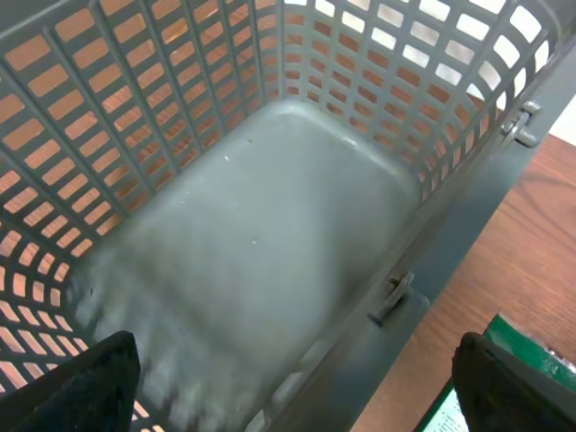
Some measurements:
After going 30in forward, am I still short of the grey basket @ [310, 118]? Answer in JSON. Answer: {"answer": false}
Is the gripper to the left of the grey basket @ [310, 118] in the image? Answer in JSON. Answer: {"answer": true}
